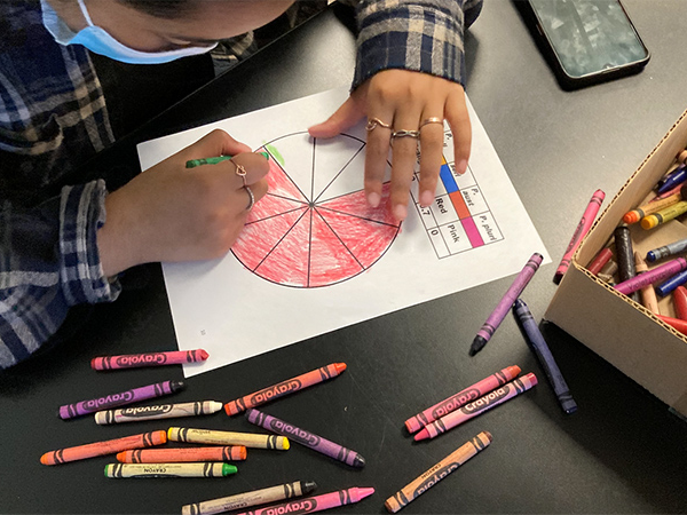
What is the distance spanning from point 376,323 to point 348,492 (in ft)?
0.57

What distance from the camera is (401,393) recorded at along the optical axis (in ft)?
1.87

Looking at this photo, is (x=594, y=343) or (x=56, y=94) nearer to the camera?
(x=594, y=343)

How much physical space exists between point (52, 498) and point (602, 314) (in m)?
0.56

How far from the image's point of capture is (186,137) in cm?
72

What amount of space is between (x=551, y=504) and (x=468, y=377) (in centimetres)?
14

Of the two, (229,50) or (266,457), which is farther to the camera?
(229,50)

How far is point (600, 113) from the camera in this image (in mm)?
722

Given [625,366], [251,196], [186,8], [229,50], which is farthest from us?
[229,50]

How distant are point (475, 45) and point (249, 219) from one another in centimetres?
41

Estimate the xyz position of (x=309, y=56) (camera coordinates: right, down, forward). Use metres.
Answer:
(-0.05, -0.28, 0.77)

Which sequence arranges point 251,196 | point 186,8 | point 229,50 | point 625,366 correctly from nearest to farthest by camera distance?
point 186,8, point 625,366, point 251,196, point 229,50

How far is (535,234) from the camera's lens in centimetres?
64

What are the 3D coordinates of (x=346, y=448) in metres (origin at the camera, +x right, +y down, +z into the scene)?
(0.00, 0.19, 0.54)

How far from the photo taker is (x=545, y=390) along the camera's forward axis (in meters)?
0.57

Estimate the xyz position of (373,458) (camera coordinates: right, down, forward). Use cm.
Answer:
(3, 20, 54)

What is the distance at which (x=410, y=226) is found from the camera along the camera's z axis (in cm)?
66

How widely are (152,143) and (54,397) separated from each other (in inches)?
12.9

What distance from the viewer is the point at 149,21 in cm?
48

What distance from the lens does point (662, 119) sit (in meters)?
0.72

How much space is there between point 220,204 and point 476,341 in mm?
324

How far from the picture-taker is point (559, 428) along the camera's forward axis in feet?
1.80

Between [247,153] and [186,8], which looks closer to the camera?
[186,8]
